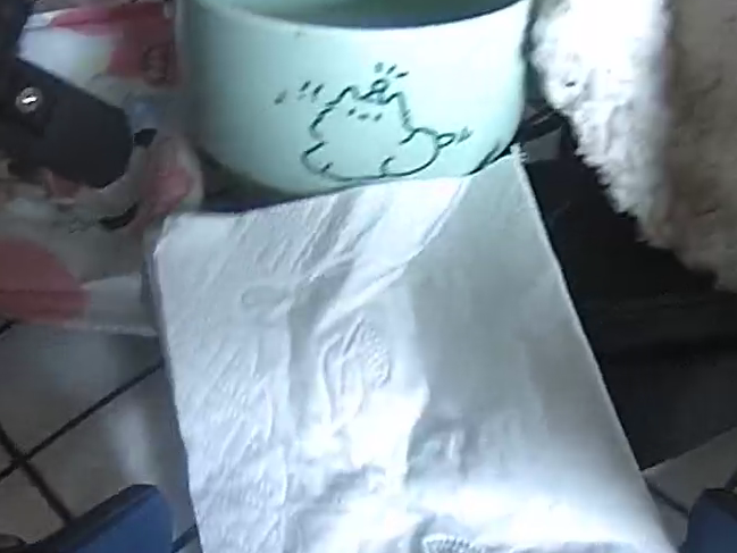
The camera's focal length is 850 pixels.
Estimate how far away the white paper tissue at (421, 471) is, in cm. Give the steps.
True size ≈ 7.8 cm
Edge pixels: (194, 513), (623, 435)
Apparent size = √((623 - 194)² + (513 - 435)²) = 436 px
Distance = focal length × true size / apparent size = 850 × 7.8 / 436 = 15.2 cm
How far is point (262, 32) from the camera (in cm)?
15.1
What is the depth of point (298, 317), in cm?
16.7
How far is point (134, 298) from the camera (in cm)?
17.1
